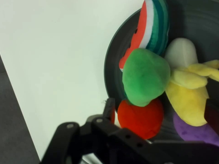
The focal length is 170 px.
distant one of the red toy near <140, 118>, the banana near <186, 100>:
red toy
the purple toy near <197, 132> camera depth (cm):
24
